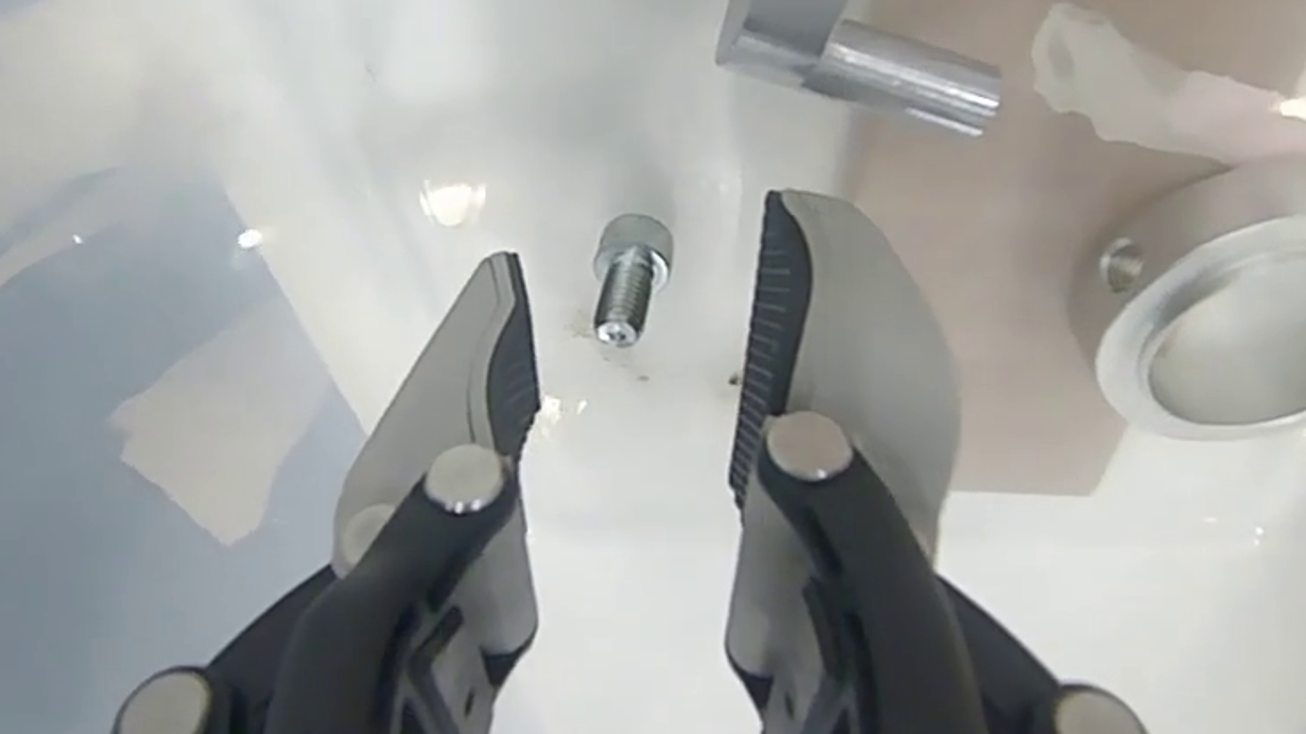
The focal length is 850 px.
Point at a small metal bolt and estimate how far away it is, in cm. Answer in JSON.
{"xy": [634, 244], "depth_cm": 13.7}
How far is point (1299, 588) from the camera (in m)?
0.195
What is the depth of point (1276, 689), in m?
0.229
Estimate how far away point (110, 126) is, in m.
0.130
